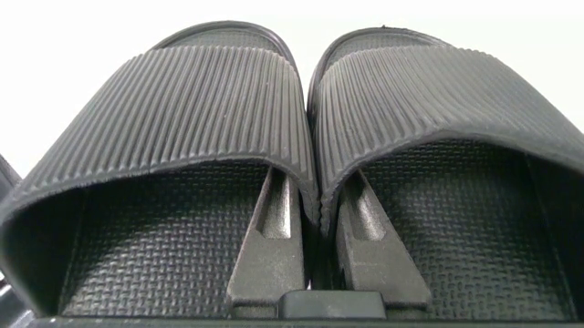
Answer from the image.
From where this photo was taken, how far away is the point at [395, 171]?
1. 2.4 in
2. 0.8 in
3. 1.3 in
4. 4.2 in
4
